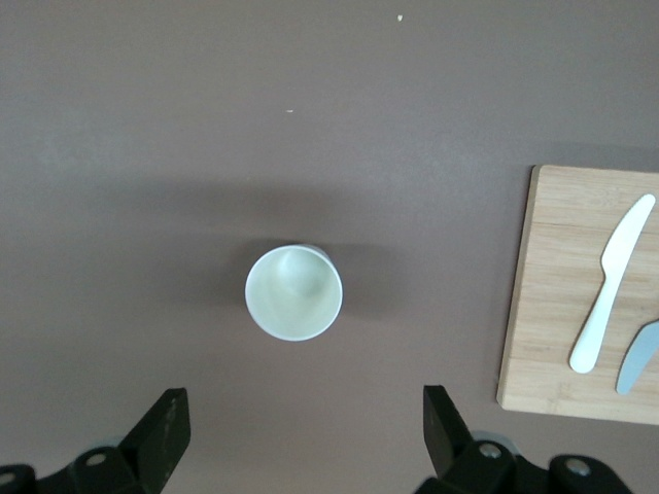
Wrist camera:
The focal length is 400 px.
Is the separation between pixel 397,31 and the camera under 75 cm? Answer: Yes.
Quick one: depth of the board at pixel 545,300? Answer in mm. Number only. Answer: 367
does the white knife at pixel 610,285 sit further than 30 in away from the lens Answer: No.
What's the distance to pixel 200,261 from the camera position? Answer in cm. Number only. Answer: 39.2
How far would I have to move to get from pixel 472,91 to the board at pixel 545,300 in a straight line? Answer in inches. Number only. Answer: 8.0
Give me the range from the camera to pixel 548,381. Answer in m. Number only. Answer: 0.380
